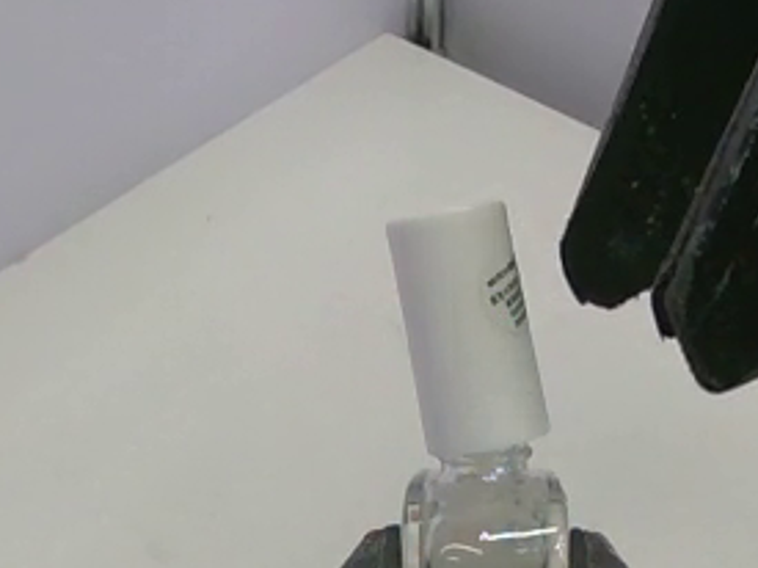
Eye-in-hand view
Okay, and how long is the white cap? Measure in mm. Roughly is fine.
29
will need to grip the white cap, how wide is it
Measure in mm. Roughly is fine.
15
How far is it from the white cap at (x=480, y=398) over to the bottle at (x=486, y=522)? Measure in mm. Roughly is fine.
15
Depth estimate for the white cap, please. Measure in mm. Roughly is fine.
132
